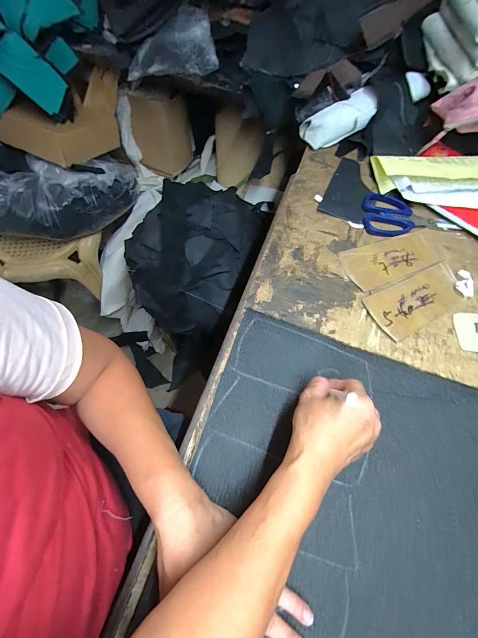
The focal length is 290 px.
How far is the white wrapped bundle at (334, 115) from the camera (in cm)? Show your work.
Edge pixels: (303, 140), (377, 98)
Real span parallel to the image plane ≈ 15.3 cm
Span in the image = √((377 - 303)² + (140 - 98)²) = 85 px
Distance = focal length · real span / span in the image = 290 · 15.3 / 85 = 52.2 cm
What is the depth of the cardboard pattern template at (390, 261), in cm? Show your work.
Edge pixels: (346, 274), (435, 246)
Real span parallel to the image plane ≈ 14.3 cm
Span in the image = √((435 - 346)² + (274 - 246)²) = 93 px
Distance = focal length · real span / span in the image = 290 · 14.3 / 93 = 44.6 cm
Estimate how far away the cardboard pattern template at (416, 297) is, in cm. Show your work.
Edge pixels: (376, 323), (453, 276)
Real span parallel to the image plane ≈ 13.0 cm
Span in the image = √((453 - 376)² + (323 - 276)²) = 90 px
Distance = focal length · real span / span in the image = 290 · 13.0 / 90 = 41.9 cm
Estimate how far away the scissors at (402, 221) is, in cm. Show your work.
Edge pixels: (364, 215), (461, 230)
Real span parallel to the image plane ≈ 16.0 cm
Span in the image = √((461 - 364)² + (230 - 215)²) = 98 px
Distance = focal length · real span / span in the image = 290 · 16.0 / 98 = 47.3 cm
